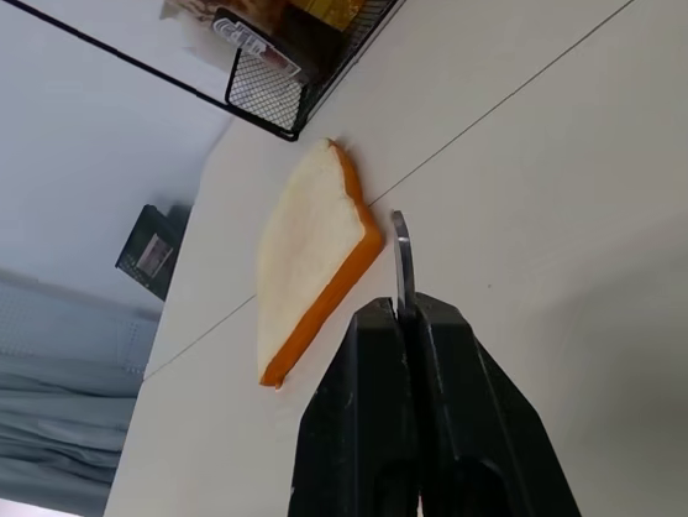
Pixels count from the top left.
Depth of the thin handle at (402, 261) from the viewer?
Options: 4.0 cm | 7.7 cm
7.7 cm
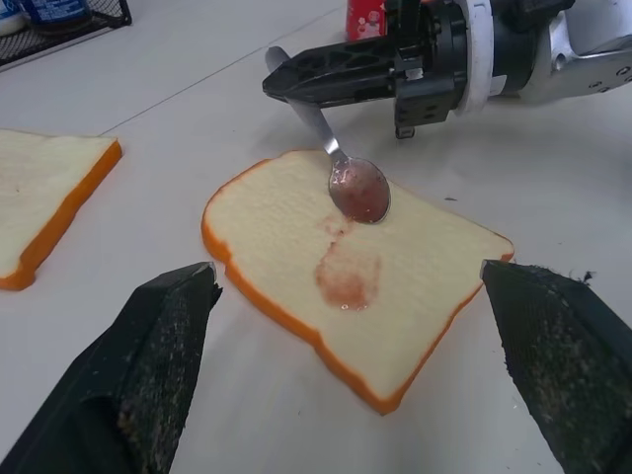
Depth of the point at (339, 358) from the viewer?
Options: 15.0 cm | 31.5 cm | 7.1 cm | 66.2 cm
15.0 cm
